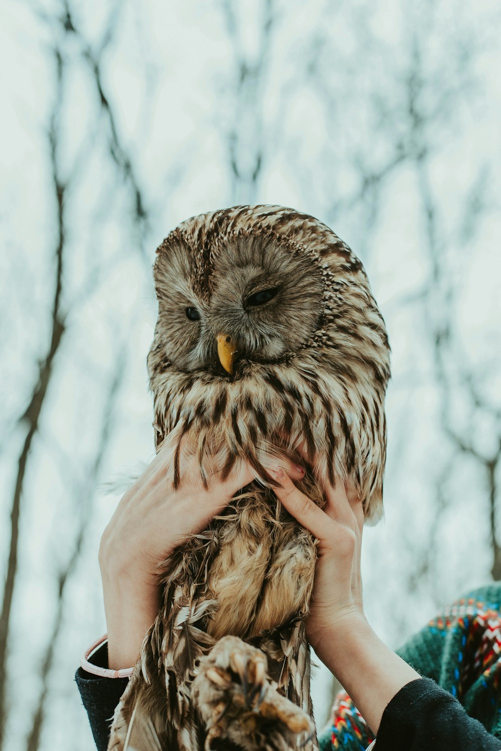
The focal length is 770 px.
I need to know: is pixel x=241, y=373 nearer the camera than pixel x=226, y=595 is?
No
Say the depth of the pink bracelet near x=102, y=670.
Approximately 78cm
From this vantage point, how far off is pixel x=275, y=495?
Approximately 79cm
